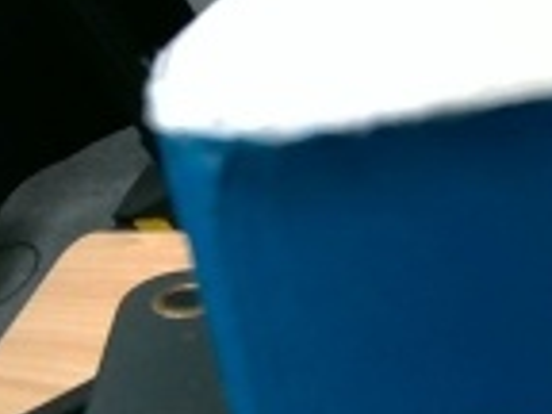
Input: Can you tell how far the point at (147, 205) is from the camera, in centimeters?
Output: 186.0 centimeters
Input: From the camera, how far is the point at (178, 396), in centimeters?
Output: 7.6 centimeters
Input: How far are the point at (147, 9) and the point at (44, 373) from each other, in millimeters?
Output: 1133 millimeters
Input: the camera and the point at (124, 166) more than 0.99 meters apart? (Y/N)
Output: Y
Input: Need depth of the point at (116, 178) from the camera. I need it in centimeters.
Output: 195.0 centimeters
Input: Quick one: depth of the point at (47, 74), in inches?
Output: 71.8 inches
